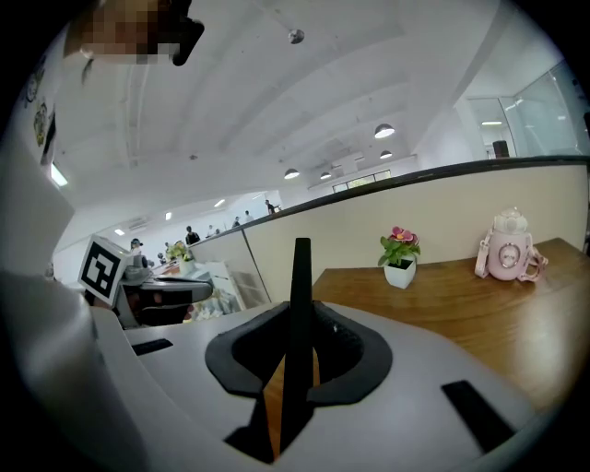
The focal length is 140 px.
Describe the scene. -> A fisheye view shows a bright open office with a white ceiling and hanging lamps. A wooden desk beside a beige partition holds a small potted flower and a pink cup-like container with straps. The gripper is in the foreground, and a few people are visible in the distance on the left.
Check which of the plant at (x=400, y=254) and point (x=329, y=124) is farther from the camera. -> Point (x=329, y=124), by depth.
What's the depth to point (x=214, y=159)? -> Somewhere near 11.5 feet.
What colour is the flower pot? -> White.
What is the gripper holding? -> Nothing visible.
